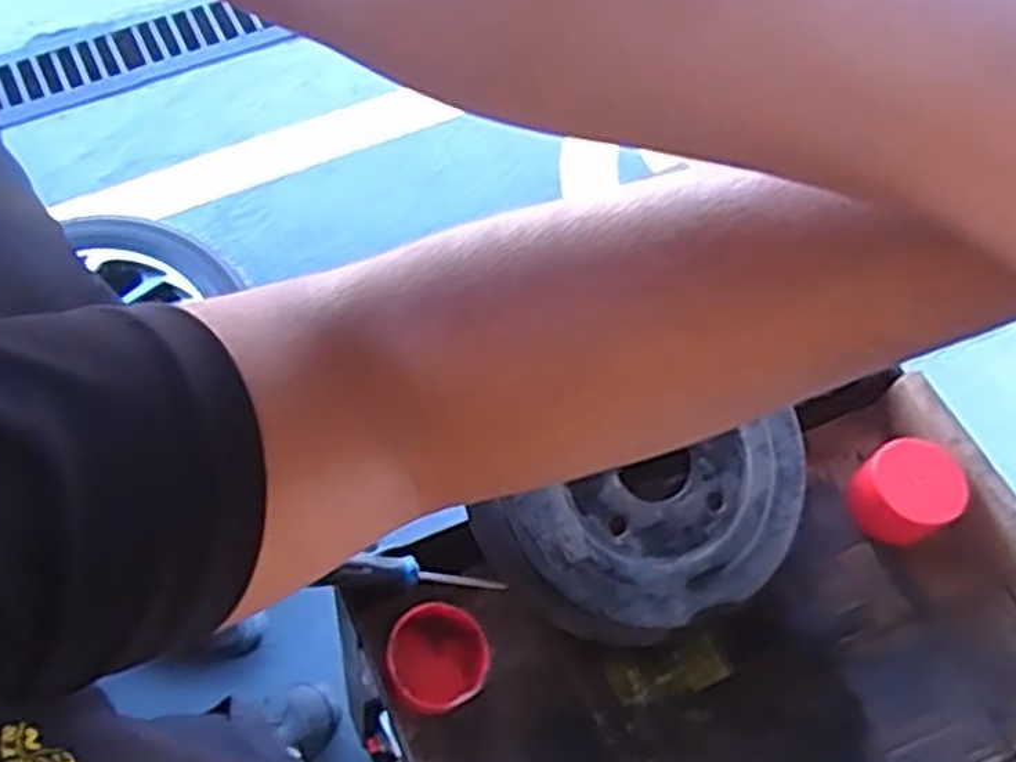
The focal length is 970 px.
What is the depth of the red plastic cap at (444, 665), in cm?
64.3
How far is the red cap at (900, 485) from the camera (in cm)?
69.5
